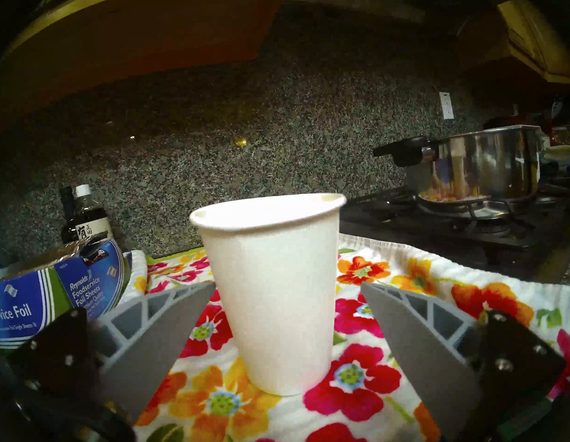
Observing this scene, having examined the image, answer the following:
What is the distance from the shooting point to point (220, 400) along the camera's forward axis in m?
0.123

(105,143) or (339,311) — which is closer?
(339,311)

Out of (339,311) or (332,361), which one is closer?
(332,361)

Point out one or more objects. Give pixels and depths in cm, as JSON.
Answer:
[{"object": "cup", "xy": [270, 289], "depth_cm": 9.6}]

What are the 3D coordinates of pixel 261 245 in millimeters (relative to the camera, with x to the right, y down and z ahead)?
(-9, 10, 88)

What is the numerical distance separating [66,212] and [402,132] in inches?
39.15

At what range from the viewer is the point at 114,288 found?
272mm

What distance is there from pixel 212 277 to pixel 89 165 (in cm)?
44.2

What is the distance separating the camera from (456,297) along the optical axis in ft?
0.492

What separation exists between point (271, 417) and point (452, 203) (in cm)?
30.4

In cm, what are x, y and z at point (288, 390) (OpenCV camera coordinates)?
(0.2, 9.6, 11.8)

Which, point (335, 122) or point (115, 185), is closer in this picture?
point (115, 185)

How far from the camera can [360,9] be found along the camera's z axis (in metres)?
0.595

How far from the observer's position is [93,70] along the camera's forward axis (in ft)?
1.300

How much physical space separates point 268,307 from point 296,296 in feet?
0.044

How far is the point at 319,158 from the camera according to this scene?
658mm

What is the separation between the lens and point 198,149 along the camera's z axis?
0.551 m

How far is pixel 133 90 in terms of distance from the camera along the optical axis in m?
0.485
